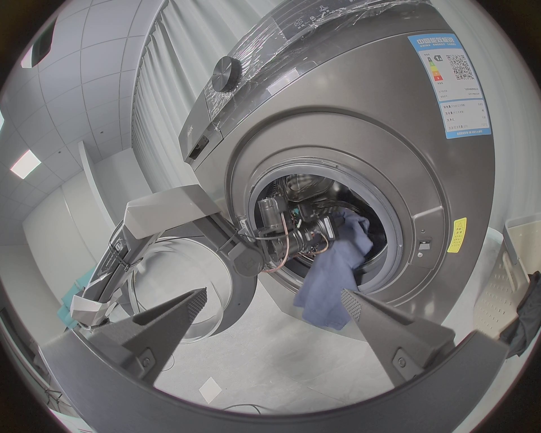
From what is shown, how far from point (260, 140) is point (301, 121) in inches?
3.17

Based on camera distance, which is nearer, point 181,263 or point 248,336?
point 181,263

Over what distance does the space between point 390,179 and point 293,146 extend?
0.452 ft

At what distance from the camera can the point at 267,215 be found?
254mm

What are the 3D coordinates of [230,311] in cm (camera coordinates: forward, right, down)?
(40.1, -12.6, 30.0)

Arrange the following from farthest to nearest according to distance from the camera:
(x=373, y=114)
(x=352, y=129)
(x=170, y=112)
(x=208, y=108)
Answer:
1. (x=170, y=112)
2. (x=208, y=108)
3. (x=352, y=129)
4. (x=373, y=114)

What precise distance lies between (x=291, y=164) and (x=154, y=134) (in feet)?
7.875

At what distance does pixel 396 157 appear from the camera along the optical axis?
0.126 m

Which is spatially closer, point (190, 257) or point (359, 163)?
point (359, 163)

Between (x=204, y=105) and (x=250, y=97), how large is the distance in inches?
4.96

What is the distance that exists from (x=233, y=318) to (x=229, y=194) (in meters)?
0.394

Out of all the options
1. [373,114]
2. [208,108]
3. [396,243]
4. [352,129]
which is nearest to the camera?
[373,114]

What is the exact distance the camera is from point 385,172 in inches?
5.66

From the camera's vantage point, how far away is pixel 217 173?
0.328 m

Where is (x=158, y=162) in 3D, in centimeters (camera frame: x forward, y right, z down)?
(190.2, -179.7, -85.7)

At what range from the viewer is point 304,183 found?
1.836 feet

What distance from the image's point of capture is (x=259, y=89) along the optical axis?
161 millimetres

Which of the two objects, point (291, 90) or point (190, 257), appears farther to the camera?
point (190, 257)

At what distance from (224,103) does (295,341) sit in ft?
2.551

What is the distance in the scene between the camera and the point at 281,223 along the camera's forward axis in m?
0.250

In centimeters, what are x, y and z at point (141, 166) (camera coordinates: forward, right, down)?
(278.1, -321.2, -124.1)

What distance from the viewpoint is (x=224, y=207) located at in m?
0.398

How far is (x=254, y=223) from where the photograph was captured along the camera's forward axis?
0.354m
